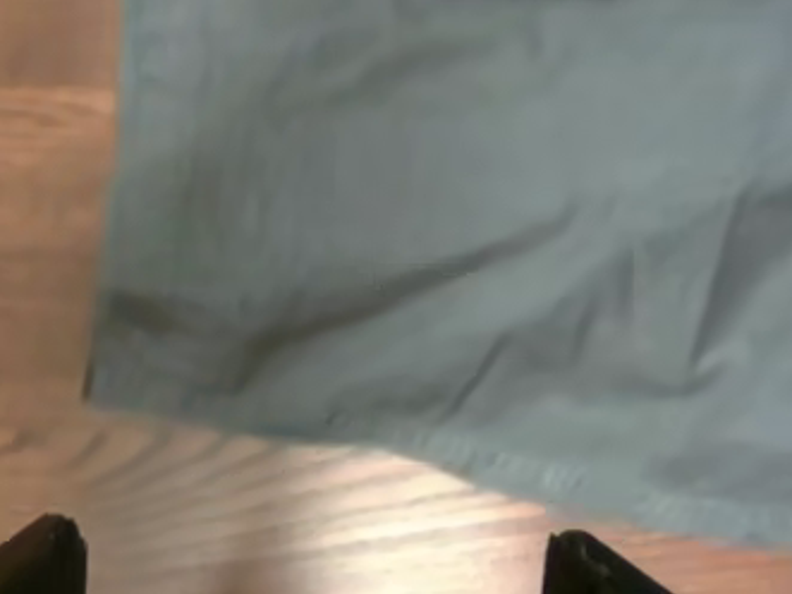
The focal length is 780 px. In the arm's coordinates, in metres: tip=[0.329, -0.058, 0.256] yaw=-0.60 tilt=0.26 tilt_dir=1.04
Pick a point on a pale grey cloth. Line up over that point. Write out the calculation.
Pale grey cloth: pixel (594, 211)
Spot straight below the gripper: (328, 247)
Gap right in the picture: about 0.119 m
Gap up in the picture: about 0.019 m
Picture right, in the arm's axes = (cos(yaw), sin(yaw)) = (cos(-0.60), sin(-0.60)) = (0.825, -0.565)
Picture up, in the arm's axes = (-sin(yaw), cos(yaw)) = (0.565, 0.825)
Move = gap right * picture right + gap up * picture up = 0.119 * (0.825, -0.565) + 0.019 * (0.565, 0.825) = (0.109, -0.052) m
Goal = tip + move = (0.329, -0.058) + (0.109, -0.052) = (0.438, -0.110) m
Length of the move = sqrt(0.109^2 + (-0.052)^2) = 0.121 m
Lined up before the move (within 0.02 m)? 0.121 >= 0.02, so no
